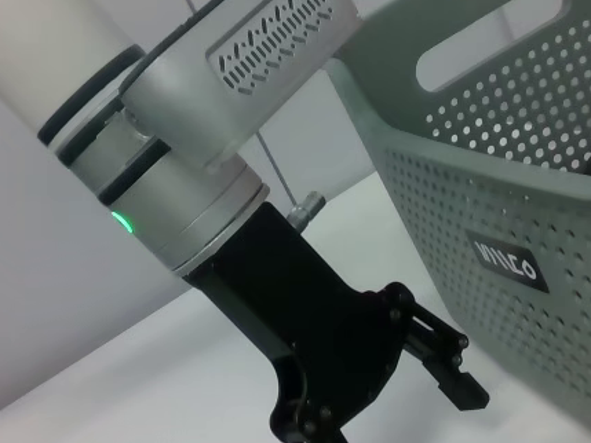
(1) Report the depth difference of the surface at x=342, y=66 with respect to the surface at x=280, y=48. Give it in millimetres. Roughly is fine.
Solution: 96 millimeters
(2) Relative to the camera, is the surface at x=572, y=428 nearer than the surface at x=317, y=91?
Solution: yep
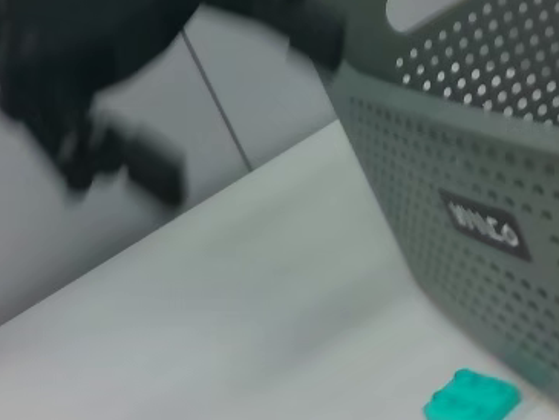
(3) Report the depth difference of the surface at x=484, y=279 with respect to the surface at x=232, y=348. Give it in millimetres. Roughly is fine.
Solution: -166 millimeters
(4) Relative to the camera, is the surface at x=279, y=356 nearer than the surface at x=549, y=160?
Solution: nope
